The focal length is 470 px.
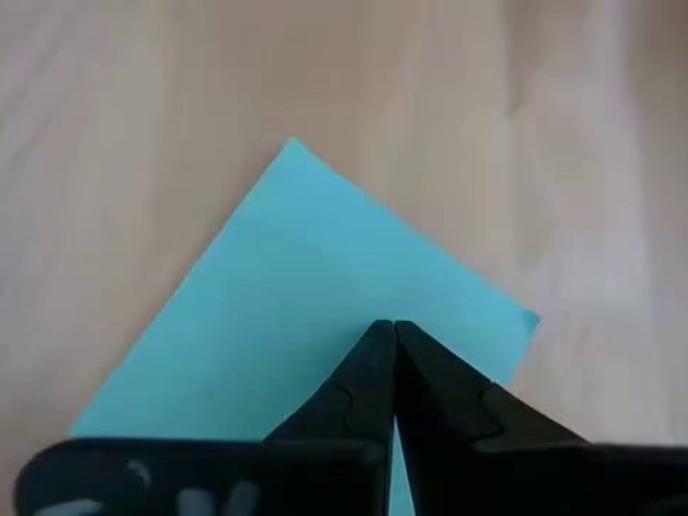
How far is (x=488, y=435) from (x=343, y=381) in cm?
2.4

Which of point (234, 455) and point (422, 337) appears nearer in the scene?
point (234, 455)

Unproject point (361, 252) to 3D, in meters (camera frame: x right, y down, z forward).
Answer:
(0.004, -0.001, 0.111)

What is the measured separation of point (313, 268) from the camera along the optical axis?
0.107 m

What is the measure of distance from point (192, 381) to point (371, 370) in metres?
0.043

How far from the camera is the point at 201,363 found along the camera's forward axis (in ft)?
0.324

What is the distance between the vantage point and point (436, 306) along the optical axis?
11.3cm

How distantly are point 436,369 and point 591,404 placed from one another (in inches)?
2.94

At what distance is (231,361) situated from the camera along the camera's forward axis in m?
0.100

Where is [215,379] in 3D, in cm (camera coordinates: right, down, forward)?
(-2.8, 2.6, 9.9)

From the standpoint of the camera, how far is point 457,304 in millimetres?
114

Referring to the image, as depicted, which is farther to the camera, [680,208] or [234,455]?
[680,208]

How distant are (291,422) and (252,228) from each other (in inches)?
2.25

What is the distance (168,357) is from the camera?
0.099m

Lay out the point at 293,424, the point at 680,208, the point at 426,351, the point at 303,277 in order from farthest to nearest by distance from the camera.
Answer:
the point at 680,208 > the point at 303,277 > the point at 426,351 > the point at 293,424

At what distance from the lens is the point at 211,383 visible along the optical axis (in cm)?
9.9

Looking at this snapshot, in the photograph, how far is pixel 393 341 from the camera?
91 mm

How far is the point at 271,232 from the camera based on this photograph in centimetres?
10.9

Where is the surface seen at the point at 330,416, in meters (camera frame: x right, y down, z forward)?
(-0.002, 0.021, 0.062)

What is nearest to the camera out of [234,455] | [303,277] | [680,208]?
[234,455]

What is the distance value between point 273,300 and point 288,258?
0.034 feet

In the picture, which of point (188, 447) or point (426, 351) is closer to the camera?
point (188, 447)
